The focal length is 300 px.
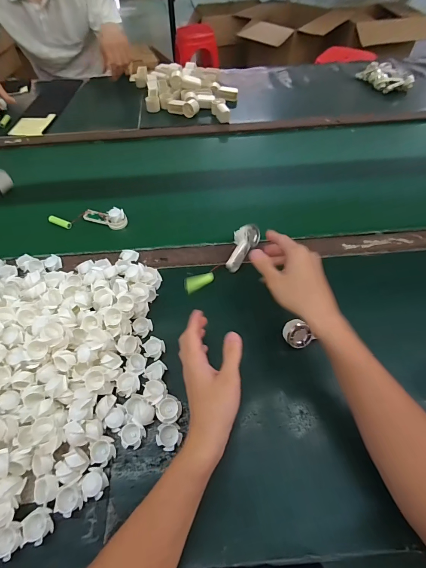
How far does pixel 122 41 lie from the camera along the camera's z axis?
858mm

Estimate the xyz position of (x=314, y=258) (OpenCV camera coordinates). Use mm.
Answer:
(128, -33, 389)

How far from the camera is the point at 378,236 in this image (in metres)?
0.587

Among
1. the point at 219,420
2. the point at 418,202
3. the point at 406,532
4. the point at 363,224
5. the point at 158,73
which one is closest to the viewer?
the point at 219,420

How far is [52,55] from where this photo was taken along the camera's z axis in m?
0.997

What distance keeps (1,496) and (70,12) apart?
132.1 cm

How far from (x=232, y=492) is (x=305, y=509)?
0.084m

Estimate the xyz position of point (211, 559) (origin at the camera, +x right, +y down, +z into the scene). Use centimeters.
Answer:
(-0.4, 30.2, 33.7)

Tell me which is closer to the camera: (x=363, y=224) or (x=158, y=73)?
(x=158, y=73)

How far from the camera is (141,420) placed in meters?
0.381

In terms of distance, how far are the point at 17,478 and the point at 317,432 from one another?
0.377m

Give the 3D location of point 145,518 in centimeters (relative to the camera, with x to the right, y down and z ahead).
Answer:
(-6.9, 23.6, 30.3)

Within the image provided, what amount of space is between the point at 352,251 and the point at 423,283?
0.125 metres

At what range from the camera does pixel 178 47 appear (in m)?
2.249

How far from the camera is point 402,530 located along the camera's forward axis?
35.5 cm

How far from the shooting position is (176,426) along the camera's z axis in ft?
1.272

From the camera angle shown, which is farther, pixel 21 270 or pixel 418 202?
pixel 418 202

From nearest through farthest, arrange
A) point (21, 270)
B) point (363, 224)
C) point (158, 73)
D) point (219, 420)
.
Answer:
1. point (219, 420)
2. point (21, 270)
3. point (158, 73)
4. point (363, 224)

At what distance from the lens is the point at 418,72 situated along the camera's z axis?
1.020 metres

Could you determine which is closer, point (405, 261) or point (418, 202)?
point (405, 261)

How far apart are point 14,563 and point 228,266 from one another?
1.490 feet

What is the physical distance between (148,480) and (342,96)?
4.349 ft

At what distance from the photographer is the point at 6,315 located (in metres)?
0.401
